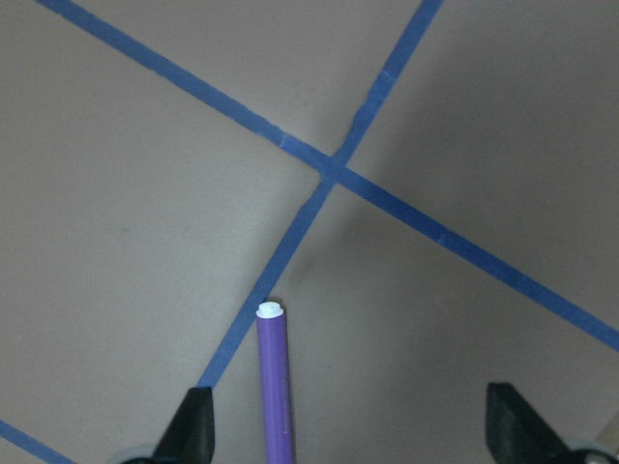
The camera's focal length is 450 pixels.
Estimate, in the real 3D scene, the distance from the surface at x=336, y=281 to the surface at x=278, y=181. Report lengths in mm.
65 millimeters
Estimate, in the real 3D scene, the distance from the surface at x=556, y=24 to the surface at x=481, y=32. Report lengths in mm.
39 millimeters
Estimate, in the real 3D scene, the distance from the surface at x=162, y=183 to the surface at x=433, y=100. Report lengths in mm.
155 millimeters
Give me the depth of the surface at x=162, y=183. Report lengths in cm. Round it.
25 centimeters
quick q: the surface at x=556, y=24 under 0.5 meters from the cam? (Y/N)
Y
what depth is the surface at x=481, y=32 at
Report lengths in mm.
235 millimeters
